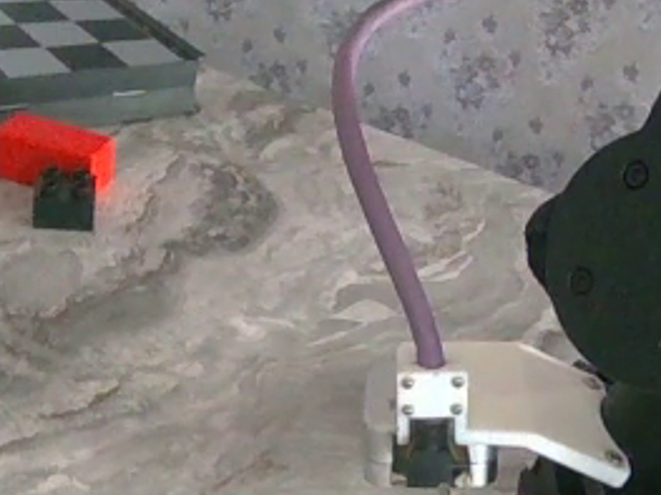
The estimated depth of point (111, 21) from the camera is 72.5 cm.
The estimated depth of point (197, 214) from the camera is 59.6 cm.
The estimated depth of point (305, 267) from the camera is 56.7 cm.
